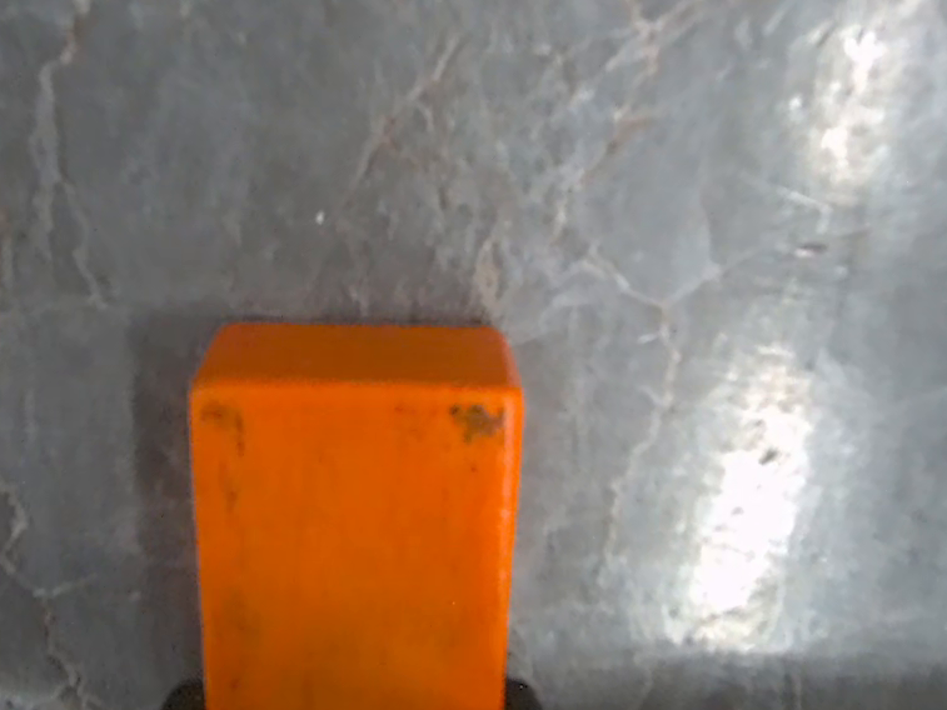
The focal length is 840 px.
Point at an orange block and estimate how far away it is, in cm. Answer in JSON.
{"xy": [352, 430], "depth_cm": 7.2}
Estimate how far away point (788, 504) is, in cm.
9.1
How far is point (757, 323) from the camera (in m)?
0.085
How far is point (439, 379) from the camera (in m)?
0.073
